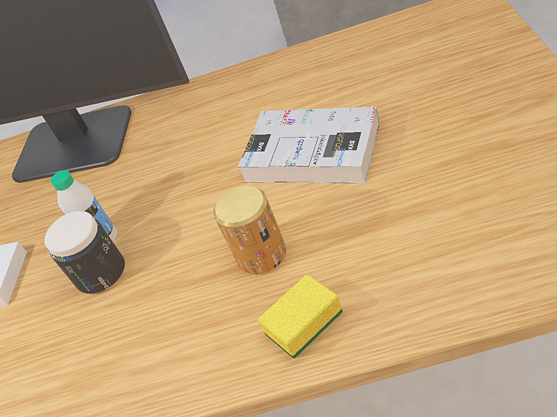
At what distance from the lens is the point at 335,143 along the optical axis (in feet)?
3.281

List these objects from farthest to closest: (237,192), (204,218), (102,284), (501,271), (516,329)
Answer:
(204,218) → (102,284) → (237,192) → (501,271) → (516,329)

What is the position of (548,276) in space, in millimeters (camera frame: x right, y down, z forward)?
(327, 82, 787)

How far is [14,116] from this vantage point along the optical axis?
1199 millimetres

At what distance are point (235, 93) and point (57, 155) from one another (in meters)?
0.356

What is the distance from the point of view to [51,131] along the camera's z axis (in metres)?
1.287

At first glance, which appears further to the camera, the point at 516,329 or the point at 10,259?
the point at 10,259

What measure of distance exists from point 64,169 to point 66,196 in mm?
251

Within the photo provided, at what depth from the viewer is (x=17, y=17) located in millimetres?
1050

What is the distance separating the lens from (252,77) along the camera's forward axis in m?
1.248

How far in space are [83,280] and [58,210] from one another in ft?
0.777

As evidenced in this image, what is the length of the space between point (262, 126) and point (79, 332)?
432mm

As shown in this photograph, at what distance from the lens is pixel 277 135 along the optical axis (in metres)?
1.052

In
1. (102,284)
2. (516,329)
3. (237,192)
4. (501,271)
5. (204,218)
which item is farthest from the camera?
(204,218)

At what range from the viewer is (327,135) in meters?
1.019

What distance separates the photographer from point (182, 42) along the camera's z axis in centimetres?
276.0

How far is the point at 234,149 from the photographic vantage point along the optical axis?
1113mm

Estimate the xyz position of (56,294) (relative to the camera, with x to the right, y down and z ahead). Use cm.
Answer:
(-33.8, 13.1, 98.8)

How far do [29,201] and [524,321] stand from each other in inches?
33.53

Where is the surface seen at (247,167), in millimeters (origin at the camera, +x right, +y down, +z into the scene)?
(-49, -65, 1018)

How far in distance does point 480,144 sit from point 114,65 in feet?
2.029

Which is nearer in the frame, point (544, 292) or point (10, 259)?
point (544, 292)

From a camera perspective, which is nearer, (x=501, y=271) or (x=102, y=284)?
(x=501, y=271)
